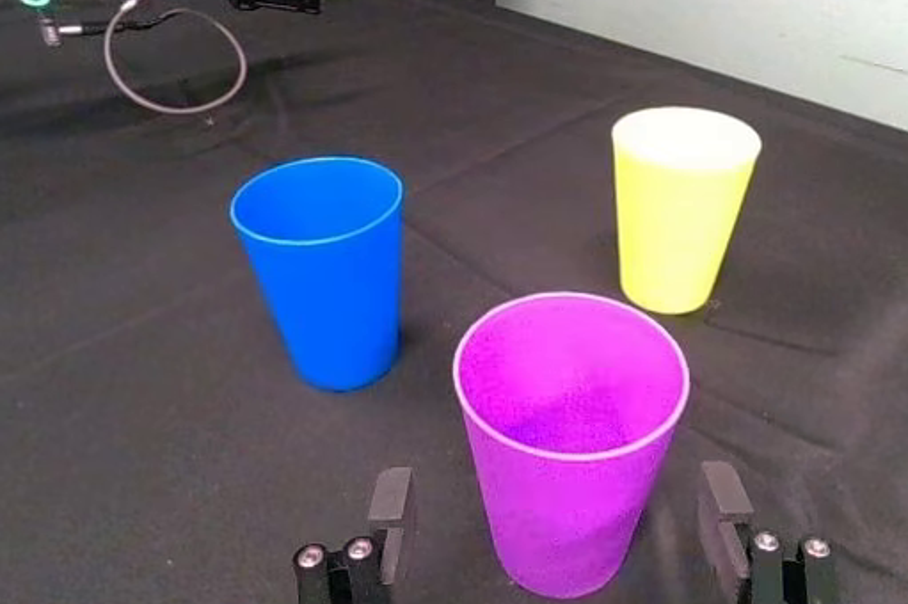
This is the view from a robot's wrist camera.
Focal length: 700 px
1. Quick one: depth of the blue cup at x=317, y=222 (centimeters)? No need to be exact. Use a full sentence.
The blue cup at x=317, y=222 has a depth from the camera of 30 centimeters.
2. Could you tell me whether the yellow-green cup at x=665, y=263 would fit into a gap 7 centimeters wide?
yes
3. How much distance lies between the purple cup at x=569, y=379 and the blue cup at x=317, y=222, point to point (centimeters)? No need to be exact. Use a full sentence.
The 3D distance between the purple cup at x=569, y=379 and the blue cup at x=317, y=222 comes to 14 centimeters.
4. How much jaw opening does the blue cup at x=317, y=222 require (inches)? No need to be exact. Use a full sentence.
The blue cup at x=317, y=222 is approximately 2 inches in width.
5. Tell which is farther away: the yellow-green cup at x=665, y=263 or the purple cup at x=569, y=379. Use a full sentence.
Seen from the camera, of the yellow-green cup at x=665, y=263 and the purple cup at x=569, y=379 the further one is the yellow-green cup.
